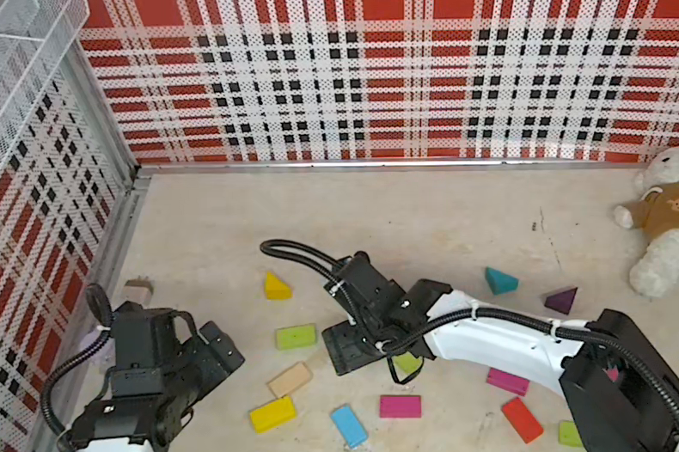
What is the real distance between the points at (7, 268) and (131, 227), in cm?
26.9
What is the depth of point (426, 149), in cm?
128.6
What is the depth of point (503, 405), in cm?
92.0
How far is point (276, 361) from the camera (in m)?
0.984
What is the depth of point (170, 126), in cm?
121.3
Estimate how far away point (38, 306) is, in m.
0.996
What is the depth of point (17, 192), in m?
0.937
